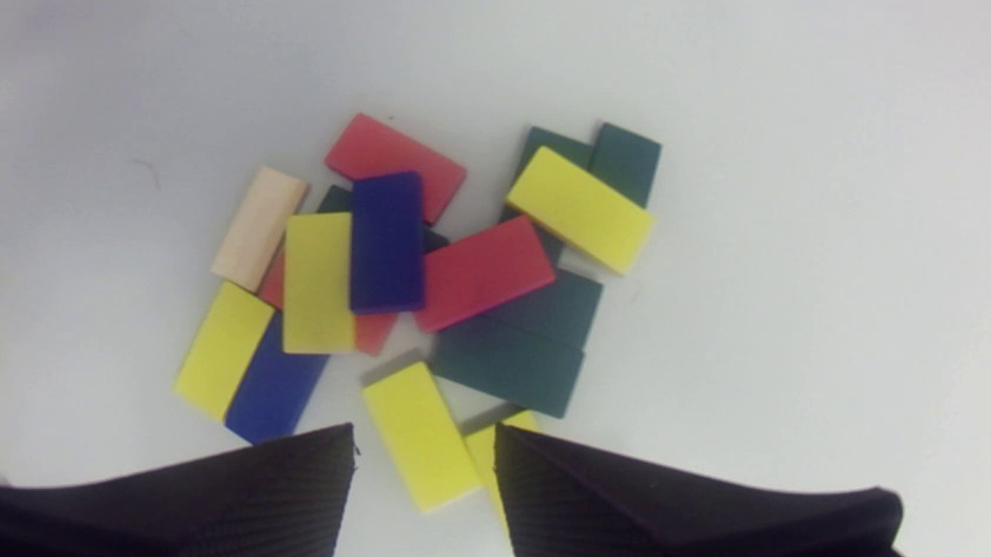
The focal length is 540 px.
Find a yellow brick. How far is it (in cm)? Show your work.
Position in the image: (559, 194)
Opposite edges: (522, 170), (640, 249)
Span in the image = √((640 − 522)² + (249 − 170)²) = 142 px
Physical span ≈ 4.2 cm
Distance = focal length × physical span / span in the image = 540 × 4.2 / 142 = 16.0 cm
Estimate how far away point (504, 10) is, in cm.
17.8
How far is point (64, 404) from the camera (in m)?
0.17
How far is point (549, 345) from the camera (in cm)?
15.4
